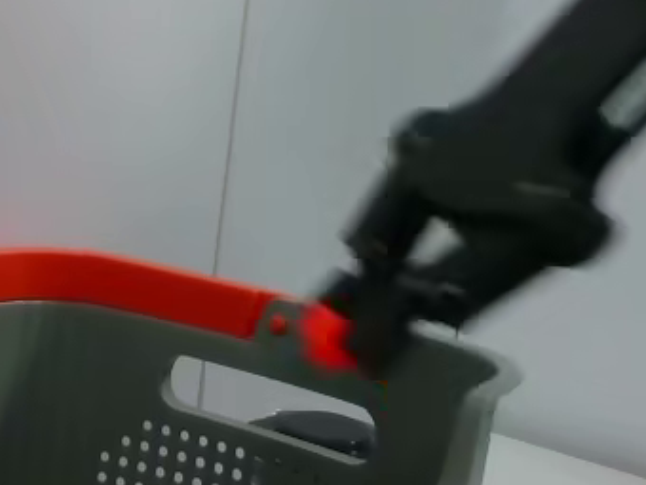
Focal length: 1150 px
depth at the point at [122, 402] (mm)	543
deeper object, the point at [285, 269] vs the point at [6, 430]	point at [285, 269]
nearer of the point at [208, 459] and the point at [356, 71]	point at [208, 459]
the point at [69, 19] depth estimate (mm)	556
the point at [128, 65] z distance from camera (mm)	599
